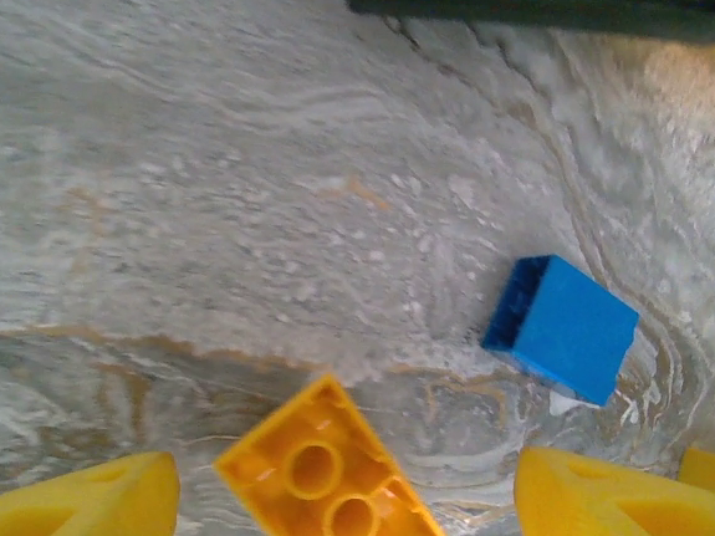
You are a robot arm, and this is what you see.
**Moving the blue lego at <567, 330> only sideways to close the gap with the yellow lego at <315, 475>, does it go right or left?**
left

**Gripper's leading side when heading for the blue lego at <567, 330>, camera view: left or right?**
right

